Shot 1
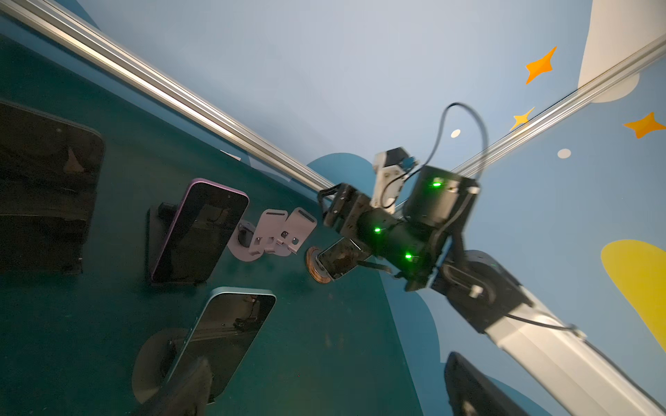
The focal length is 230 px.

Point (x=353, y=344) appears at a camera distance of 54.2 cm.
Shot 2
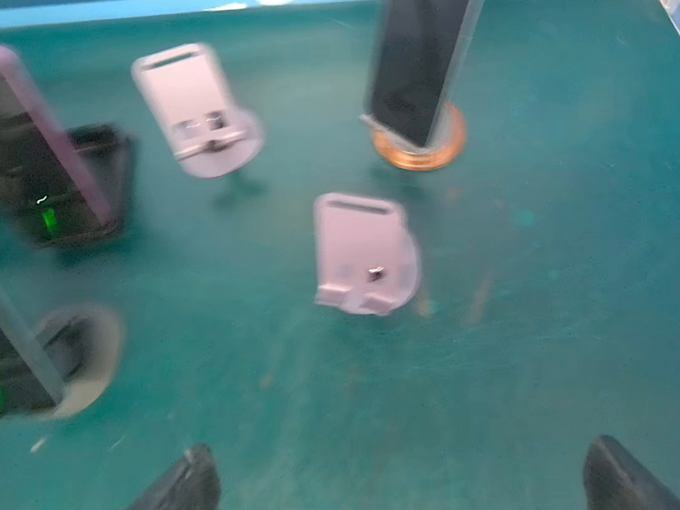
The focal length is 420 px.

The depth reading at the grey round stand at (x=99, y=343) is 37.1 cm.
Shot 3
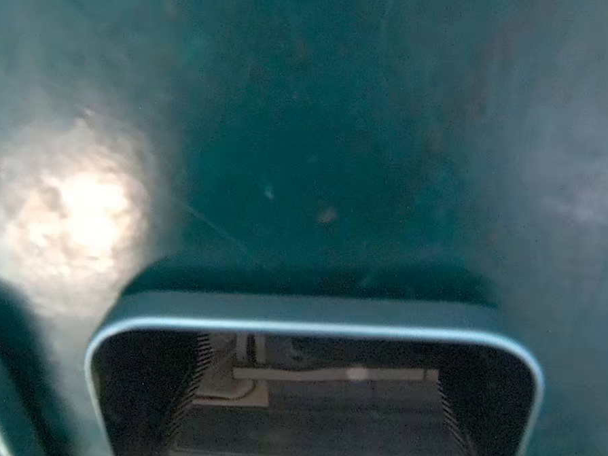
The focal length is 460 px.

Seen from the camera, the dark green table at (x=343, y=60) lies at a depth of 5.8 cm.
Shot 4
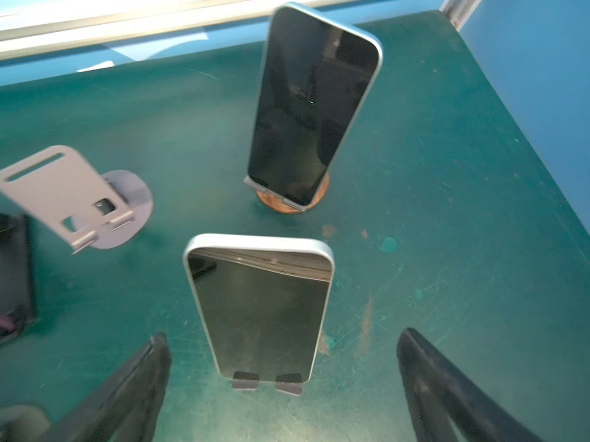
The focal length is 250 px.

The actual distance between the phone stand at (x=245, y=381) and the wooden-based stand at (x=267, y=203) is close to 15.7 cm.
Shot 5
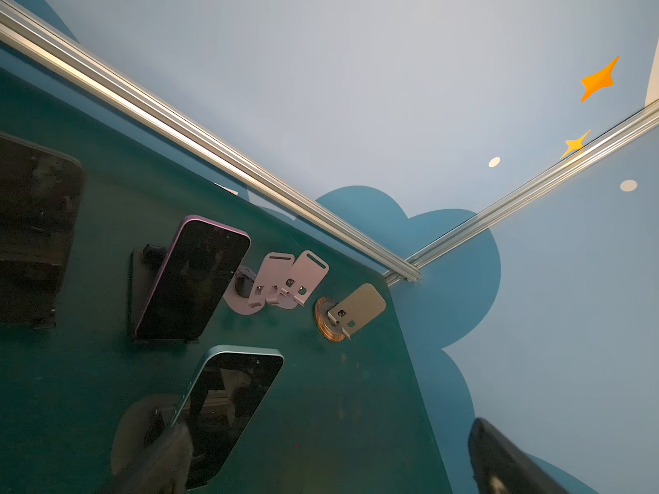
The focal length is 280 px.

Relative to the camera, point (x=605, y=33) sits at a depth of 47.1 cm.
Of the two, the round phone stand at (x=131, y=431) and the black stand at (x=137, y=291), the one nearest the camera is the round phone stand.
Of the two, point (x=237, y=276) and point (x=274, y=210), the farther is point (x=274, y=210).
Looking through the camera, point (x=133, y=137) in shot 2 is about 45.4 cm away.
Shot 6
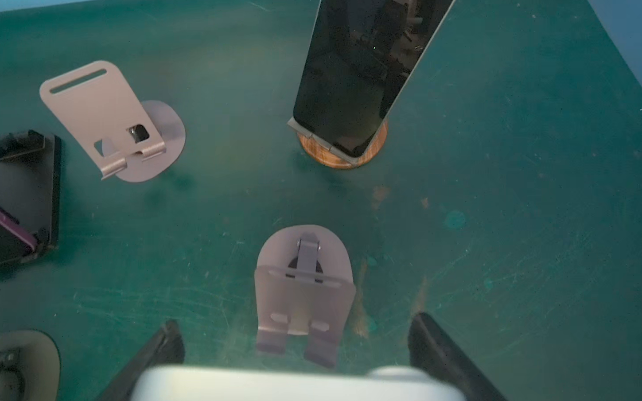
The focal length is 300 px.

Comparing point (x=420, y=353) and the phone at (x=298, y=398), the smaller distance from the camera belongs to the phone at (x=298, y=398).
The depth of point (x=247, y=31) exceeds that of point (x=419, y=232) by 4.3 cm.
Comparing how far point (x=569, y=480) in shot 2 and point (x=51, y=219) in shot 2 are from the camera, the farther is point (x=51, y=219) in shot 2.
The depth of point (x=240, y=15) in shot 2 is 52.2 cm.
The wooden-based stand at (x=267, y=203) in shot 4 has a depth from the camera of 27.7 cm.
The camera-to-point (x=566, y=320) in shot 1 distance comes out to 52.5 cm.
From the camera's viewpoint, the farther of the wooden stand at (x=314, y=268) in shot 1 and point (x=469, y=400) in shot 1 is the wooden stand at (x=314, y=268) in shot 1.
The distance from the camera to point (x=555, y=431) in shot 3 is 9.0 cm.
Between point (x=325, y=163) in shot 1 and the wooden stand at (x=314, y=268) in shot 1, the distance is 25.5 cm.
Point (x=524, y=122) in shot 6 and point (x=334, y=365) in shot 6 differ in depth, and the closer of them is point (x=334, y=365) in shot 6.
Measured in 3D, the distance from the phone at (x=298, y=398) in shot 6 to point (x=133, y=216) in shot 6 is 26.9 cm.
